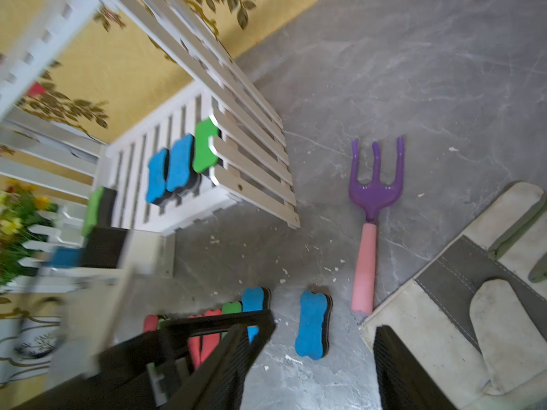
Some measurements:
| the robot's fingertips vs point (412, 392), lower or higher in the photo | Higher. |
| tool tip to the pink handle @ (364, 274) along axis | 155 mm. |
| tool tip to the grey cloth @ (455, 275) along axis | 133 mm. |
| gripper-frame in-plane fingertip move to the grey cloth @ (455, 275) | Right by 160 mm, down by 87 mm. |
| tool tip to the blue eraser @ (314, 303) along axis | 150 mm. |
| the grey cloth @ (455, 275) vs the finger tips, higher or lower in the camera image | Higher. |
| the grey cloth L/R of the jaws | Right. |
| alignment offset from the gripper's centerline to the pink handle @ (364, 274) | Right by 69 mm, down by 106 mm. |
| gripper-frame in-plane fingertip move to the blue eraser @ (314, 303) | Right by 8 mm, down by 148 mm. |
